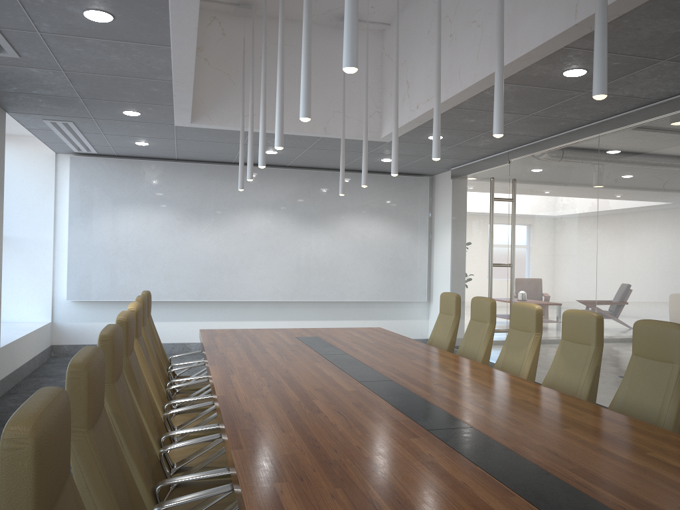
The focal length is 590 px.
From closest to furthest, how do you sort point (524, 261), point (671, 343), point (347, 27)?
point (347, 27)
point (671, 343)
point (524, 261)

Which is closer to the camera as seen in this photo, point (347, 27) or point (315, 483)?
point (315, 483)

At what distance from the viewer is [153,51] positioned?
4.99 metres

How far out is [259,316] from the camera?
11.0 meters

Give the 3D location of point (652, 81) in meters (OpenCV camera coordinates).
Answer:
(2.93, -1.63, 5.52)

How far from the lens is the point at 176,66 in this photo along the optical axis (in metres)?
5.32

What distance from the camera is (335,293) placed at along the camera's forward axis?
36.8ft

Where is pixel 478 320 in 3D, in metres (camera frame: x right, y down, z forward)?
(1.48, 0.70, 6.28)

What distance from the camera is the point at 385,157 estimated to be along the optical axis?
9.92 m

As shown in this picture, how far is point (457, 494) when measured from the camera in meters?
2.23

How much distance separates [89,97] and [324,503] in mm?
5765

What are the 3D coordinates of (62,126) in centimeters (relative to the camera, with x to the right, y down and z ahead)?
(-374, -174, 795)

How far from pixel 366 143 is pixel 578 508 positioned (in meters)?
5.26

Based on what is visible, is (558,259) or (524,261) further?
(524,261)

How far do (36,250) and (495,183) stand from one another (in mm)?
7763

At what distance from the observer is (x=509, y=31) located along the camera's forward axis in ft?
16.7

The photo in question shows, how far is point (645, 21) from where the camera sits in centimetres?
417

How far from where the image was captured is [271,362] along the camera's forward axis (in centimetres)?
494

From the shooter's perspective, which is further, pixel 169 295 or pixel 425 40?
pixel 169 295

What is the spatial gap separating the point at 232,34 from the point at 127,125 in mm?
1843

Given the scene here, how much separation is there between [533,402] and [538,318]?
1.72 metres

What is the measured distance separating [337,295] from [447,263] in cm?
218

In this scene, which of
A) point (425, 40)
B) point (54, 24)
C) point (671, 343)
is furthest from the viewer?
point (425, 40)
